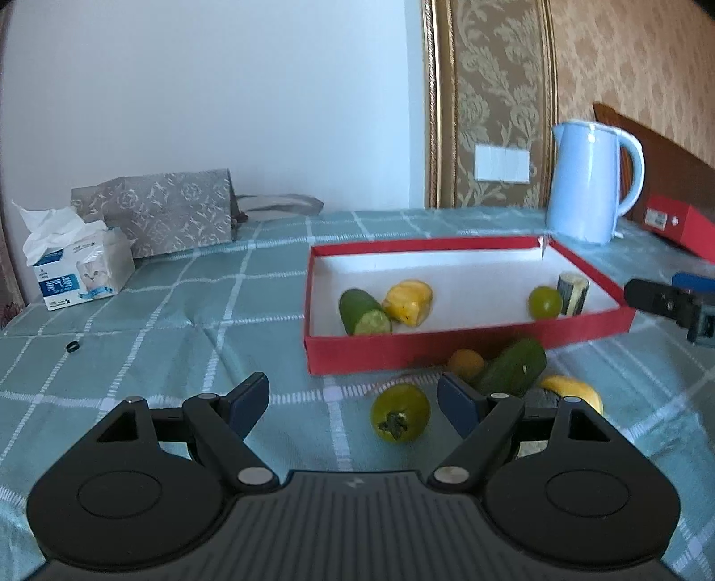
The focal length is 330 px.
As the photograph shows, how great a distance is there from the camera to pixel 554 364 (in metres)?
0.23

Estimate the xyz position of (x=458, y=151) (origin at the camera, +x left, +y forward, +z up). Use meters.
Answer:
(-0.248, 0.718, 0.351)

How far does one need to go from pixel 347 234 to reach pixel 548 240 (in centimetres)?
30.5

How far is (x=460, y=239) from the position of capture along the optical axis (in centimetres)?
40.0

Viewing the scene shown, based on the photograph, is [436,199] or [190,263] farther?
[436,199]

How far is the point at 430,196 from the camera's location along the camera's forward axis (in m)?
0.75

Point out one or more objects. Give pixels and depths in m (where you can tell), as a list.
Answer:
- dark-skinned cut stub (572, 293): 0.280 m
- teal checked tablecloth (134, 358): 0.249 m
- small orange round fruit (466, 363): 0.215 m
- yellow fruit (574, 391)

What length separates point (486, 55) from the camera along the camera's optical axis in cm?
61.5

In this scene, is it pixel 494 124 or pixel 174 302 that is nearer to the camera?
pixel 174 302

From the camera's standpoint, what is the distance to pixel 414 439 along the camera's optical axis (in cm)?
17.9

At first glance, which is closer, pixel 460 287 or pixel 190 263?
pixel 460 287

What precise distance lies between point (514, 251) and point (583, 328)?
190mm

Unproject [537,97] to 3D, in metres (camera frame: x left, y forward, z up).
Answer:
(-0.492, 0.681, 0.541)

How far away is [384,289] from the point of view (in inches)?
13.85

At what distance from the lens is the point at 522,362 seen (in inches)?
7.73

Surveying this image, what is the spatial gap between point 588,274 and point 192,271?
503mm

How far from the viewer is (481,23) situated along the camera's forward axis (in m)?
0.57

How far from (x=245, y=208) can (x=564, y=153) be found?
0.63 m
